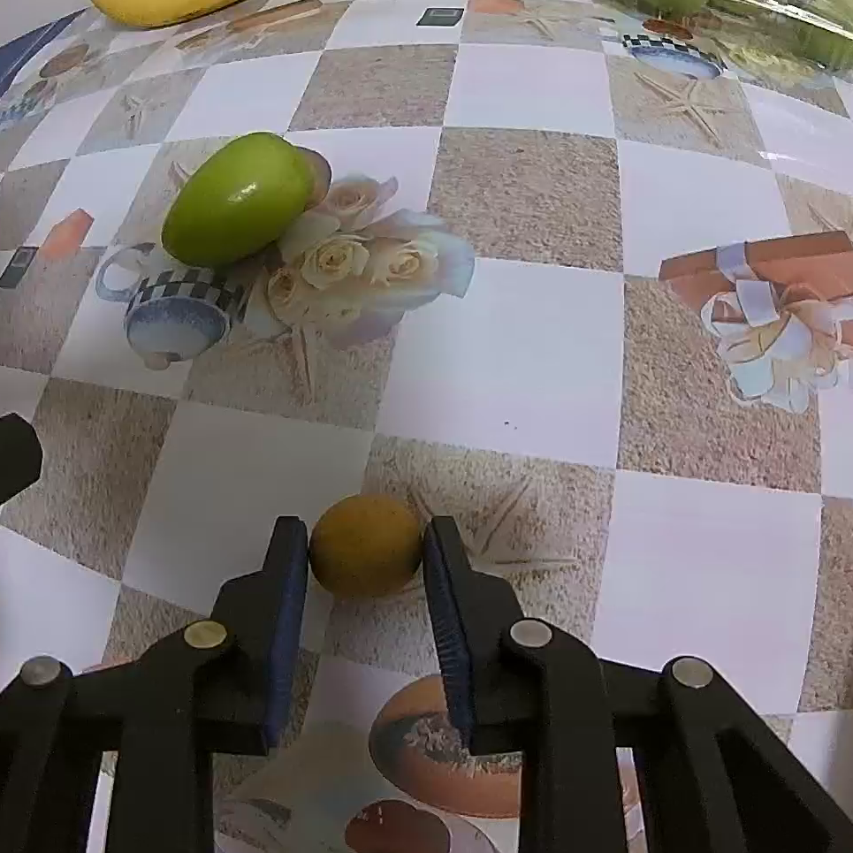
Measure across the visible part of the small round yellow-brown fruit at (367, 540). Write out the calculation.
Actual size: about 2.4 cm
Opposite edges: (367, 493), (367, 597)
Size in pixels = 597 - 493 = 104 px
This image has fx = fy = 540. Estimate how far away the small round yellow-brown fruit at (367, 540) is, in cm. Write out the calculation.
Depth = focal length * actual size / size in pixels = 540 * 2.4 / 104 = 12.5 cm
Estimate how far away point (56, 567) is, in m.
0.15
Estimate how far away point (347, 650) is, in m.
0.13
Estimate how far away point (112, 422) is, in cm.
17.2
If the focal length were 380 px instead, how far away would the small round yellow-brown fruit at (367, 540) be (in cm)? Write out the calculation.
Depth = focal length * actual size / size in pixels = 380 * 2.4 / 104 = 8.8 cm
